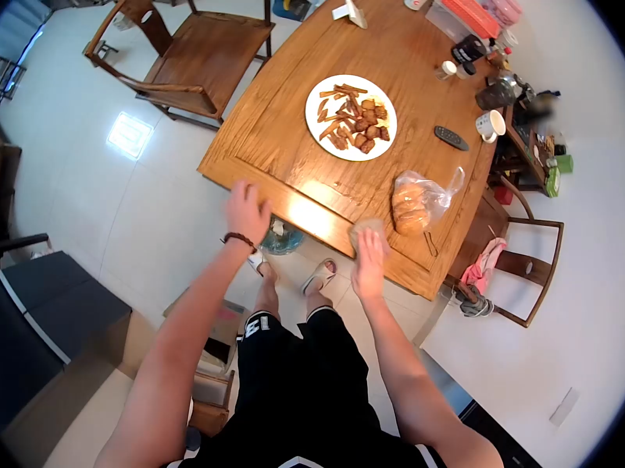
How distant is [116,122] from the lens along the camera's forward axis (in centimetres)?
288.9

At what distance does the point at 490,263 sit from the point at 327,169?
1.14 m

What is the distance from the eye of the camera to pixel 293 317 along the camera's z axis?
1551 mm

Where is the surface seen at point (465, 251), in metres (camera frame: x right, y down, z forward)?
(0.843, 0.103, 1.128)

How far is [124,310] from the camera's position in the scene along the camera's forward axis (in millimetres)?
1295

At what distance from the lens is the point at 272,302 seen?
106.9 cm

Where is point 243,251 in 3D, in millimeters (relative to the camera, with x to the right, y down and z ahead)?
(-131, 35, 445)

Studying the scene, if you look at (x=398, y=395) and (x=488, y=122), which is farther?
(x=488, y=122)

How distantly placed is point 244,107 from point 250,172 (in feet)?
0.58

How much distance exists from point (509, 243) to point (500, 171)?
509 millimetres

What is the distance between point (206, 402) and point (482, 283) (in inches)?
72.00

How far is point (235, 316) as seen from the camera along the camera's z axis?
3.868 feet

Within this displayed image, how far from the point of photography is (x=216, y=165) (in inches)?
21.21

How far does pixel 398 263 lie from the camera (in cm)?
64.5

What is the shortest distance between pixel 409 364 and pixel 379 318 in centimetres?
14.3

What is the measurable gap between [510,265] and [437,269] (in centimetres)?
79.4

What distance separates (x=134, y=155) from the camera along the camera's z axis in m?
2.75

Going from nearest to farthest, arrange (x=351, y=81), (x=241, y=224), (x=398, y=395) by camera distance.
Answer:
(x=398, y=395) → (x=241, y=224) → (x=351, y=81)

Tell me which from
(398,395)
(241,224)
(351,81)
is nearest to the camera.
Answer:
(398,395)

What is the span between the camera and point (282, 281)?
1441 mm

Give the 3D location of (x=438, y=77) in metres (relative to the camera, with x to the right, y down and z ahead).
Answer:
(0.429, -0.516, 0.592)
